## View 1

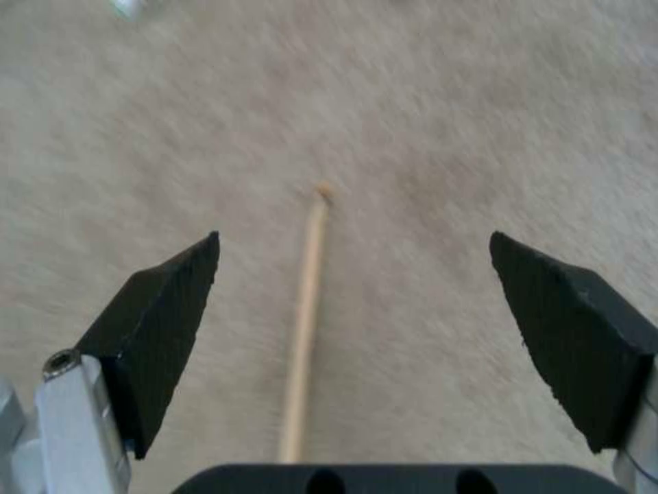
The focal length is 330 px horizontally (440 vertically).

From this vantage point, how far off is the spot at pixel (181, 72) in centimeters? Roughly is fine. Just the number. 46
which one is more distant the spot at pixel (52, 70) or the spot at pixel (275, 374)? spot at pixel (52, 70)
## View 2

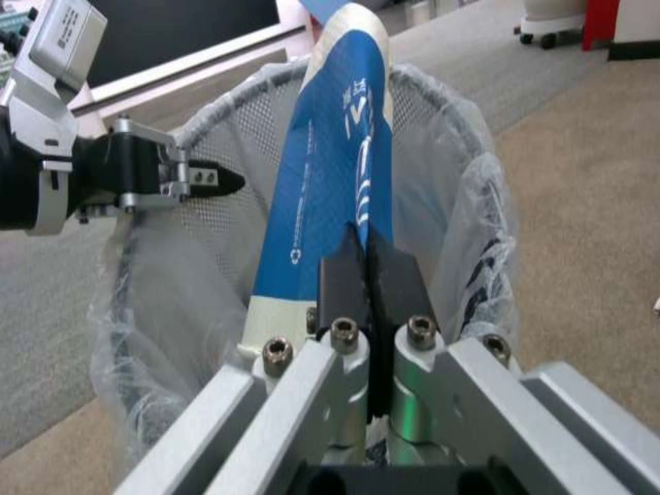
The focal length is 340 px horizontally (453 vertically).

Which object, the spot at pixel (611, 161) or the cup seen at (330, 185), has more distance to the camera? spot at pixel (611, 161)
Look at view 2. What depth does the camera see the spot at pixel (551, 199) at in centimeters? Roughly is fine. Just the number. 78
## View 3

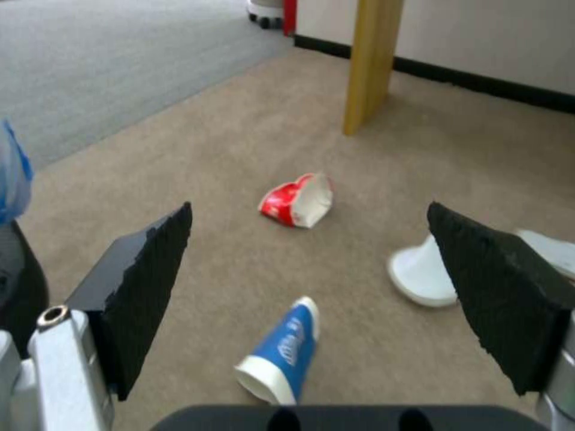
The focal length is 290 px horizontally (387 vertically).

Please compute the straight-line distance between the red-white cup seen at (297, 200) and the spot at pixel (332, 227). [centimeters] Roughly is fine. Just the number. 9
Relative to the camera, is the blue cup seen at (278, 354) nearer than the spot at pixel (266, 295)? Yep
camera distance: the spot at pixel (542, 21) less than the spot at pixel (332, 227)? Nope
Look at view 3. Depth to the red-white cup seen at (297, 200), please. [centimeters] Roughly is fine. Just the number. 64
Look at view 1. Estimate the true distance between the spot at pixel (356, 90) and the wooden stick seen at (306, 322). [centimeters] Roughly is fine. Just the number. 24
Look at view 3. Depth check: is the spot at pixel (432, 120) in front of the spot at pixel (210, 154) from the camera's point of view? Nope
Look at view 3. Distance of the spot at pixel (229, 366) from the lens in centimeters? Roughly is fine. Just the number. 43
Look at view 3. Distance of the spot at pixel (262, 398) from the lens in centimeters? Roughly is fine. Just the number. 40
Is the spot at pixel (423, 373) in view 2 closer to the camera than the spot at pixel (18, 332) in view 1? Yep
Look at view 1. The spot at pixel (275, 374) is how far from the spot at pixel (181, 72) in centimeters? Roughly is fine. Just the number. 35
